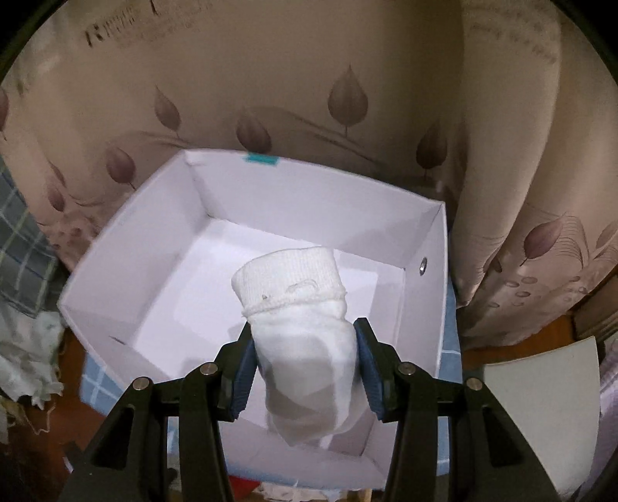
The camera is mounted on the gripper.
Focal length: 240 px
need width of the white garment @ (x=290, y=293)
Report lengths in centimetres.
4.7 centimetres
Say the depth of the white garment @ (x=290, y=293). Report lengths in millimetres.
107 millimetres
